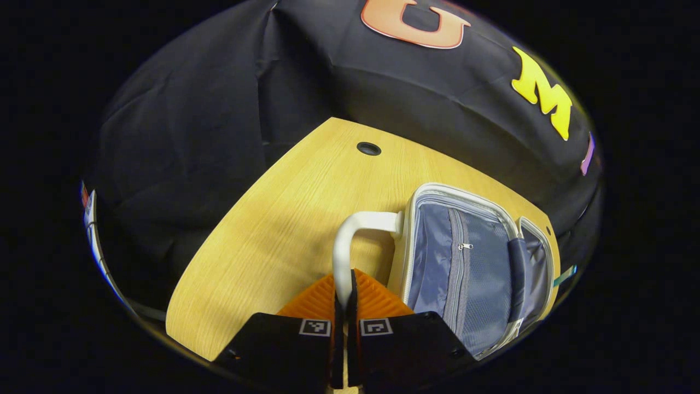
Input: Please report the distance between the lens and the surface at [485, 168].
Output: 0.396 metres
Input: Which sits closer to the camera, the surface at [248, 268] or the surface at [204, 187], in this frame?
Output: the surface at [248, 268]
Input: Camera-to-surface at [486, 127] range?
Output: 0.298 metres
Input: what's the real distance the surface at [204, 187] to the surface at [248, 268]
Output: 0.320 metres
